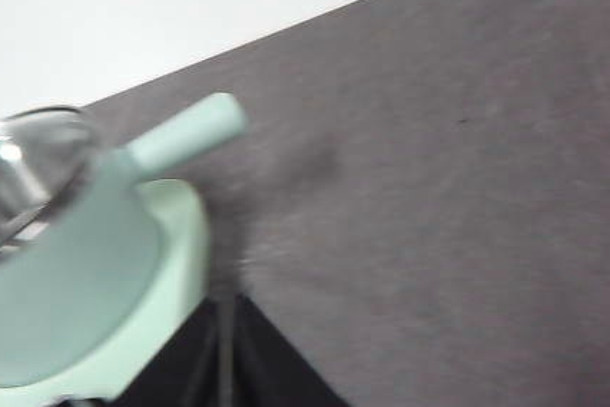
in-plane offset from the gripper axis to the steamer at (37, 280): left: 3.8 in and down: 4.2 in
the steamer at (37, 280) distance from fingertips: 9.4 in
